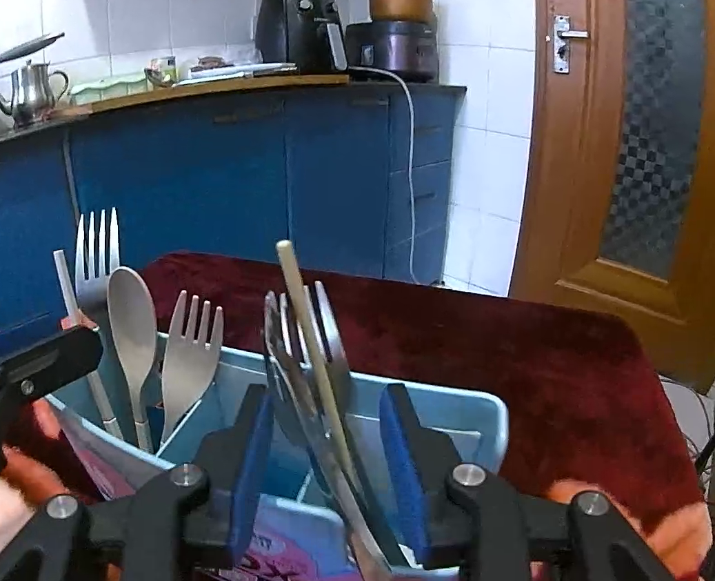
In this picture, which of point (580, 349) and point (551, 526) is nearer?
point (551, 526)

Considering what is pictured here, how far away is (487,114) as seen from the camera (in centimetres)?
132.6

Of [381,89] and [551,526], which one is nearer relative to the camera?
[551,526]

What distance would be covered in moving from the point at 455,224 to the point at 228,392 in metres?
1.493

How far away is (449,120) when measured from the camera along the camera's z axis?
1.368m

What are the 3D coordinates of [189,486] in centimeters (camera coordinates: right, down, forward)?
(-3.1, 3.8, 7.0)

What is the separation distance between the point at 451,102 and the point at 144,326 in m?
1.408

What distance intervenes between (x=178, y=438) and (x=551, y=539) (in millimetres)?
159

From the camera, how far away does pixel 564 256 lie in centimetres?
125.6

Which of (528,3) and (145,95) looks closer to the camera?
(145,95)

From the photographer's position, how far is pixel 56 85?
77.3 cm

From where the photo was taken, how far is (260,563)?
0.140 metres

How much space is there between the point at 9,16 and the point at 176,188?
750 millimetres

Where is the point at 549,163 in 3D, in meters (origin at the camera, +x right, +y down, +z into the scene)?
(0.595, -0.384, 1.167)

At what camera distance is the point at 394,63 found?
47.42 inches

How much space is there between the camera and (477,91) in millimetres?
1311

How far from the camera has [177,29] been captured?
101.0 cm

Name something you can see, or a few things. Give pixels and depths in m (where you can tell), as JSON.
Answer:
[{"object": "light blue utensil holder", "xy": [466, 405], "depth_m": 0.157}, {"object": "tilted metal fork", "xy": [339, 370], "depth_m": 0.152}, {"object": "beige fork", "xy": [192, 348], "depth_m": 0.174}, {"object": "pale spoon", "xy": [132, 320], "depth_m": 0.175}, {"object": "wooden door", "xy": [653, 85], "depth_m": 0.879}, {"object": "chopstick", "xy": [305, 308]}]
